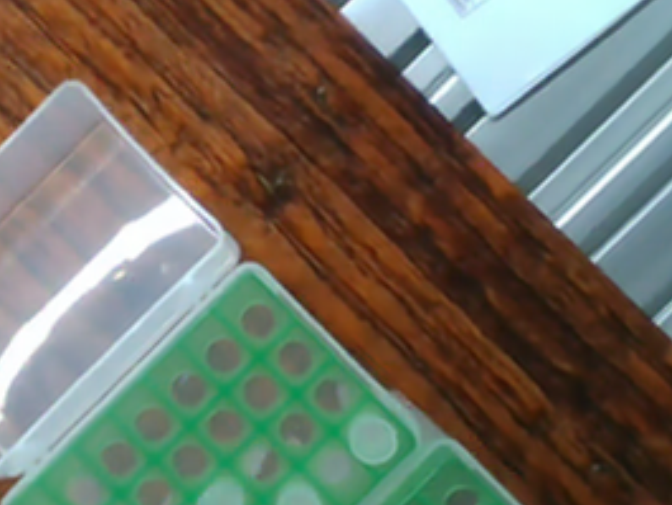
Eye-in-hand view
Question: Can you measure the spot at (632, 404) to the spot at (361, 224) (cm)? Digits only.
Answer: 14.5

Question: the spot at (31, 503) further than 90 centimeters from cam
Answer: No

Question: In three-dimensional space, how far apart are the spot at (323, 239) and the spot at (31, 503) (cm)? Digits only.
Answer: 19.1

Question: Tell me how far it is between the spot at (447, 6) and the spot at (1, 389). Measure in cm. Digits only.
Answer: 25.5

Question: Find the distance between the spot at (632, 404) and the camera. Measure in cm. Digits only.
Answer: 52.5

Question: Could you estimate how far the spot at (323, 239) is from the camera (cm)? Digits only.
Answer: 51.5

